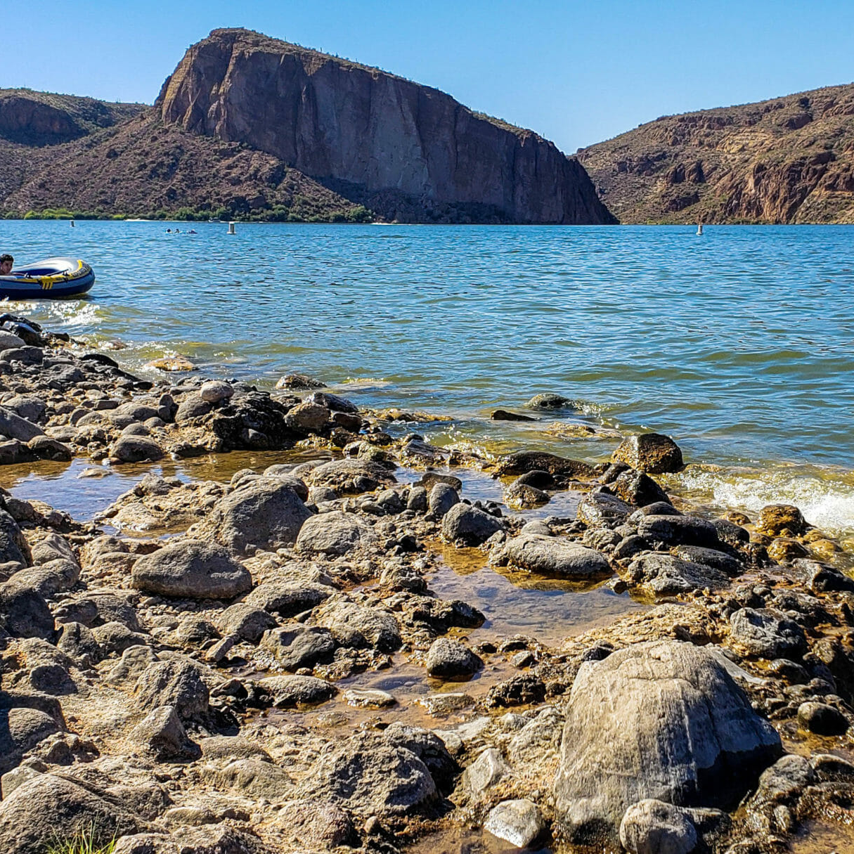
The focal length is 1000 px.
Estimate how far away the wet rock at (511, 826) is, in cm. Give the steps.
Edge pixels: (492, 808), (541, 832)
Actual span ≈ 18.9 cm
Span in the image = √((541 − 492)² + (832 − 808)²) = 55 px
Depth = focal length × actual span / span in the image = 1000 × 18.9 / 55 = 343.6 cm
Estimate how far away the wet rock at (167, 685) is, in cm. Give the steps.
Edge pixels: (134, 692), (208, 692)
Actual span ≈ 30.2 cm
Span in the image = 208 − 134 = 74 px
Depth = focal length × actual span / span in the image = 1000 × 30.2 / 74 = 408.1 cm
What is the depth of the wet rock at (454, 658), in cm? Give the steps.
Edge pixels: (425, 661), (483, 662)
Actual span ≈ 28.5 cm
Span in the image = √((483 − 425)² + (662 − 661)²) = 58 px
Depth = focal length × actual span / span in the image = 1000 × 28.5 / 58 = 491.4 cm
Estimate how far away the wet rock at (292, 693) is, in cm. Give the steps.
Edge pixels: (266, 693), (335, 686)
Actual span ≈ 31.7 cm
Span in the image = √((335 − 266)² + (693 − 686)²) = 69 px
Depth = focal length × actual span / span in the image = 1000 × 31.7 / 69 = 459.4 cm
